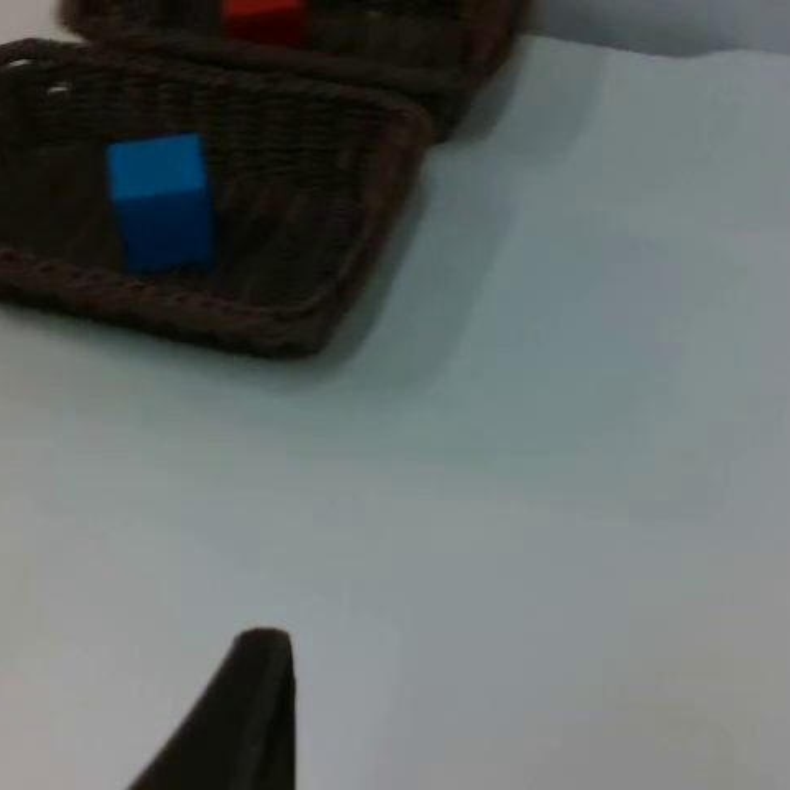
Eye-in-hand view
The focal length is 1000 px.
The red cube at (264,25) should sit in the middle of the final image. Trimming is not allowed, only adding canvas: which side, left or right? left
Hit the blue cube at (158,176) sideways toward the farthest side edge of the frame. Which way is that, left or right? right
